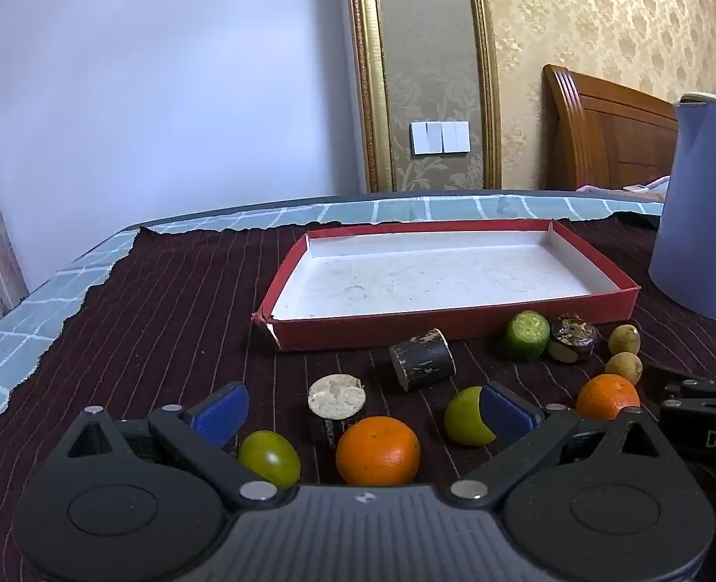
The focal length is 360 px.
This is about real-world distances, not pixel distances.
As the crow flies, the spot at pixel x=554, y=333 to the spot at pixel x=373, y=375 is 13.8cm.
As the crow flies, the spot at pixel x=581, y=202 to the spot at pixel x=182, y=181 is 100.9cm.
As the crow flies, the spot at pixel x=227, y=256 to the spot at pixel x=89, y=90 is 86.8cm.
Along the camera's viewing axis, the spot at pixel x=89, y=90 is 72.1cm out.
